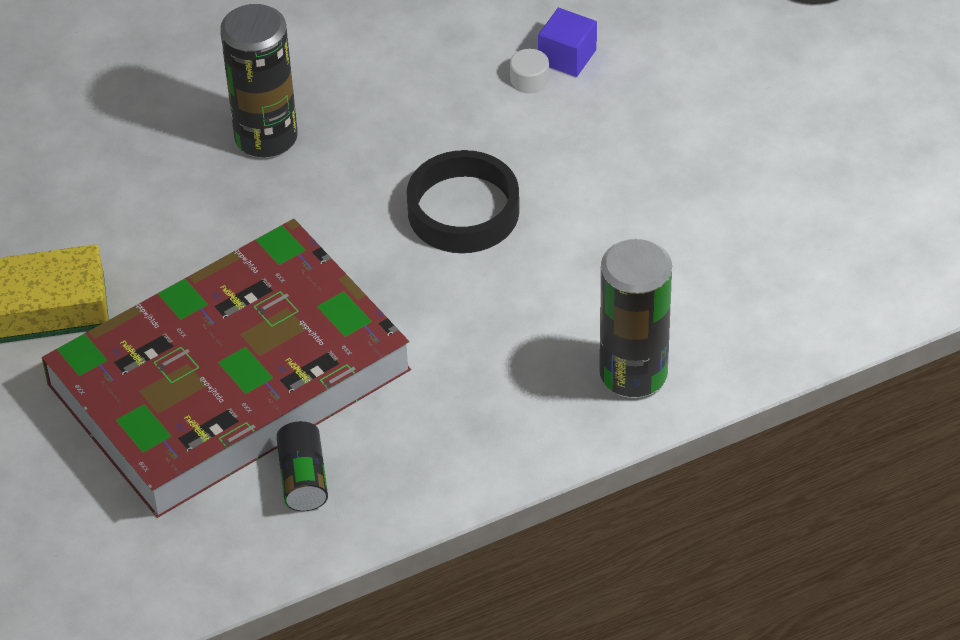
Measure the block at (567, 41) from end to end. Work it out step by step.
True size ≈ 4.9 cm
Opposite edges: (557, 69), (577, 14)
Size in the image = √((577 - 557)² + (69 - 14)²) = 59 px
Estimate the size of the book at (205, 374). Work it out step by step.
True size ≈ 23.8 cm
Opposite edges: (94, 440), (357, 286)
Size in the image = √((357 - 94)² + (440 - 286)²) = 305 px
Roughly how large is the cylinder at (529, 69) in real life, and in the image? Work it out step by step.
True size ≈ 3.6 cm
Opposite edges: (529, 49), (529, 91)
Size in the image = 91 - 49 = 42 px
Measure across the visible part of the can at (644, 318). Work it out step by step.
True size ≈ 5.2 cm
Opposite edges: (600, 318), (669, 318)
Size in the image = 669 - 600 = 69 px
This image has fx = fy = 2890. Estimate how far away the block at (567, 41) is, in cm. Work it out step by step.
Distance = focal length · true size / size in the image = 2890 · 4.9 / 59 = 240.0 cm
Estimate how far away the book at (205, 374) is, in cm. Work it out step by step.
Distance = focal length · true size / size in the image = 2890 · 23.8 / 305 = 225.5 cm
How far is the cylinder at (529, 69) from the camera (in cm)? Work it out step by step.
Distance = focal length · true size / size in the image = 2890 · 3.6 / 42 = 247.7 cm
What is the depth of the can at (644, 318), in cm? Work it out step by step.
Distance = focal length · true size / size in the image = 2890 · 5.2 / 69 = 217.8 cm
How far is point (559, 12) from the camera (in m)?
2.454
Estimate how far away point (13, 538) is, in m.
2.166
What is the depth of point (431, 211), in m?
2.364
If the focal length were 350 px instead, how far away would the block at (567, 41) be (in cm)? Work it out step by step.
Distance = focal length · true size / size in the image = 350 · 4.9 / 59 = 29.1 cm
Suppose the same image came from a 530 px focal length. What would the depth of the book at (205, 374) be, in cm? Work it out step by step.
Distance = focal length · true size / size in the image = 530 · 23.8 / 305 = 41.4 cm
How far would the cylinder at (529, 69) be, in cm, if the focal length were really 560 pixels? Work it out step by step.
Distance = focal length · true size / size in the image = 560 · 3.6 / 42 = 48.0 cm
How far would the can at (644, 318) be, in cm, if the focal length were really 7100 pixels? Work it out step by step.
Distance = focal length · true size / size in the image = 7100 · 5.2 / 69 = 535.1 cm
